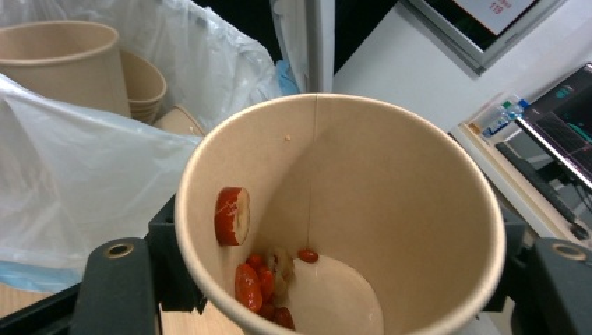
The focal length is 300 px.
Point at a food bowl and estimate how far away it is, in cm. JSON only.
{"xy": [370, 193], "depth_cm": 11.9}
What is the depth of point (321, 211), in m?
0.140
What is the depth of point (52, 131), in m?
0.137
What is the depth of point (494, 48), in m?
1.205
